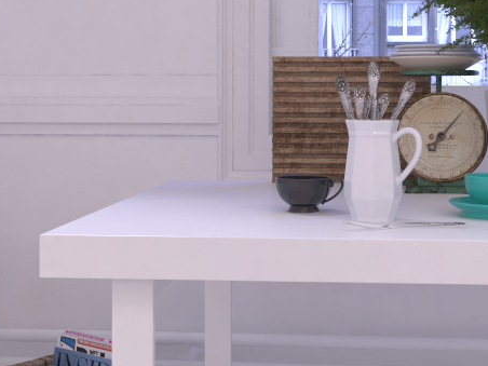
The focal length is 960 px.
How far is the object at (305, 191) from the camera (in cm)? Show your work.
Edges: (276, 187), (343, 188)
Physical span ~ 9.3 cm
Span in the image = sqrt((343 - 276)**2 + (188 - 187)**2) = 67 px
Depth = focal length * physical span / span in the image = 960 * 9.3 / 67 = 133.3 cm
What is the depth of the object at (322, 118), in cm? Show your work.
Edges: (271, 91), (431, 91)
Physical span ~ 29.9 cm
Span in the image = 431 - 271 = 160 px
Depth = focal length * physical span / span in the image = 960 * 29.9 / 160 = 179.4 cm
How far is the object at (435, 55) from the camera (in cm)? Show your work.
Edges: (390, 57), (481, 57)
Physical span ~ 16.1 cm
Span in the image = 481 - 390 = 91 px
Depth = focal length * physical span / span in the image = 960 * 16.1 / 91 = 169.8 cm
